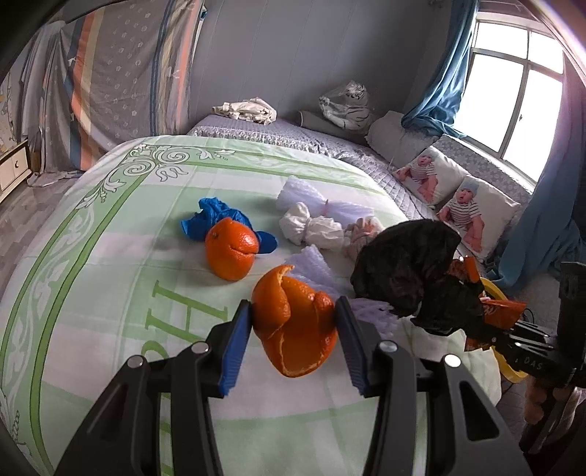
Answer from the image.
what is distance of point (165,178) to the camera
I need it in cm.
33.5

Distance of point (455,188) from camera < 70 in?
Yes.

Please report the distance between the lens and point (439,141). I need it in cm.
128.6

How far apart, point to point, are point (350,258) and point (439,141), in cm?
164.0

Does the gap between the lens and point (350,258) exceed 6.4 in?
Yes.

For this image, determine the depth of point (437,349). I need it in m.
0.205

